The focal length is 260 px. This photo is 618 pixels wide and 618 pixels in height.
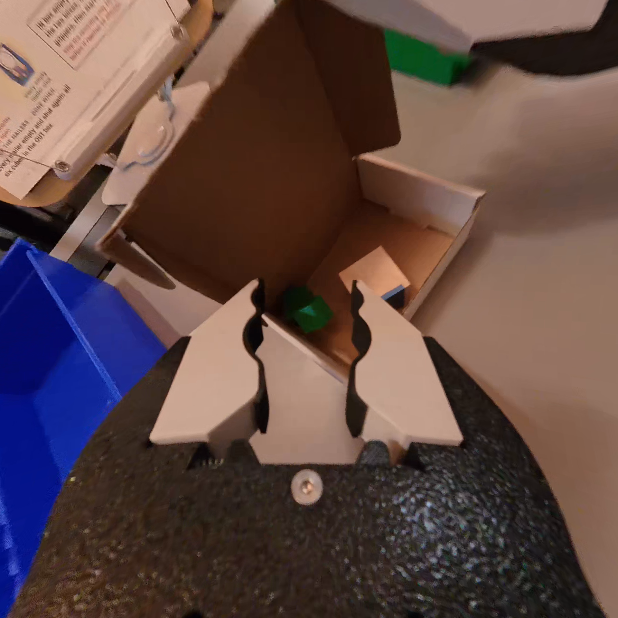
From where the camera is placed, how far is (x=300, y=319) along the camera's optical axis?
21.9 cm

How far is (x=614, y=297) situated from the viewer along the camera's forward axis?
0.17 m

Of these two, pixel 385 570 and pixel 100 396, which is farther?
pixel 100 396

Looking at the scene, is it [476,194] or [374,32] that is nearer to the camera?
[374,32]

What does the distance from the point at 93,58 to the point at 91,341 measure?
0.982 feet

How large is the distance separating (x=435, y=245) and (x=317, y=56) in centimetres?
15.6

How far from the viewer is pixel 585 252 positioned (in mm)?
184

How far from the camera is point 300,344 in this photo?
182 mm

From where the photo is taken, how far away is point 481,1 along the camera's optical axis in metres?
0.09

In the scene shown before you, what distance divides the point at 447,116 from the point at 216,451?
1.091ft

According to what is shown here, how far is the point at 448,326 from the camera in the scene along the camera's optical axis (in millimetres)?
203

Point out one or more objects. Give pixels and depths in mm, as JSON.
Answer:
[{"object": "green cube", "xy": [309, 312], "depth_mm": 214}]

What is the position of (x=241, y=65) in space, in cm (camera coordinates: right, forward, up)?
(-3.1, 11.9, 11.1)

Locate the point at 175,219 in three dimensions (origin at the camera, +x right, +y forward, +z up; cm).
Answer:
(-6.6, 13.0, 4.5)

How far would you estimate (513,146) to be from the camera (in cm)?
22.2

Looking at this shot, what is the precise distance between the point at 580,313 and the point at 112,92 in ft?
1.57

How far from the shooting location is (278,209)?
0.591 feet

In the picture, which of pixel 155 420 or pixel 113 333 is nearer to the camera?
pixel 155 420
